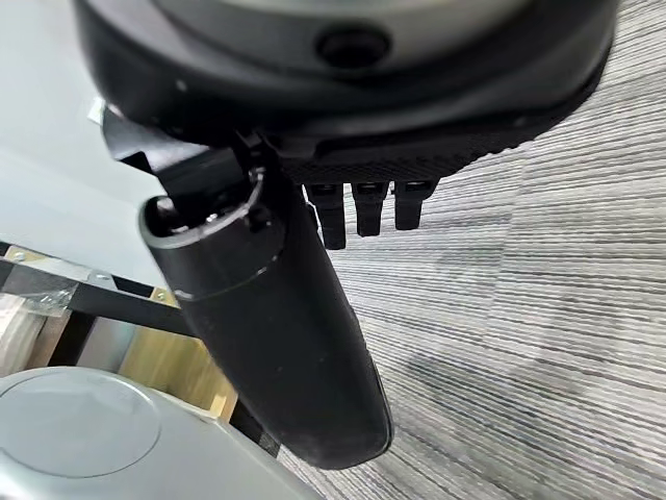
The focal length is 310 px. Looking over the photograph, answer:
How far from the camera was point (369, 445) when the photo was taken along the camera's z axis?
0.359 ft

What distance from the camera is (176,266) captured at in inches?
2.52

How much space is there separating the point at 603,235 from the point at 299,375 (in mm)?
215

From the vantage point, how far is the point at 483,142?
6.4 centimetres

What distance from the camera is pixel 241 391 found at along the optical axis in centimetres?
8.2

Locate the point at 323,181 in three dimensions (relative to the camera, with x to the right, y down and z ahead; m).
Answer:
(-0.002, -0.020, 0.079)

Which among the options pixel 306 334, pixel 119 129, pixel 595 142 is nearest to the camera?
pixel 119 129

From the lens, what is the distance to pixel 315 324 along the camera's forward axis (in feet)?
0.285

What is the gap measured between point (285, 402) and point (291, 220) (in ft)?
0.165

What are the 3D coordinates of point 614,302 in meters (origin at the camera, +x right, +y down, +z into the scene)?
(0.163, 0.024, 0.181)

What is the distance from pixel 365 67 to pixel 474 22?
0.049 feet

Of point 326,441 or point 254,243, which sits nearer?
point 254,243

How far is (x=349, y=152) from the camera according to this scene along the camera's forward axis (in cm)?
6.6

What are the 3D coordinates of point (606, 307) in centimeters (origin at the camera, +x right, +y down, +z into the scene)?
(16.0, 2.7, 18.2)

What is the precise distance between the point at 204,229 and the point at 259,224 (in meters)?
0.011

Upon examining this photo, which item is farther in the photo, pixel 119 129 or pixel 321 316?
pixel 321 316

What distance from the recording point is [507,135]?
0.206 ft

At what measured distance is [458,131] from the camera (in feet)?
0.192

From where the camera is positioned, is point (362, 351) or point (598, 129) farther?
point (598, 129)

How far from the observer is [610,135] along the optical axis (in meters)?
0.213

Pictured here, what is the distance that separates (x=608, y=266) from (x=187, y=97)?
0.775ft

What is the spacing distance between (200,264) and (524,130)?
0.069 metres

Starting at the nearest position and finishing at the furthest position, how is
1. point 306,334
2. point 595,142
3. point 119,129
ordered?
point 119,129 < point 306,334 < point 595,142
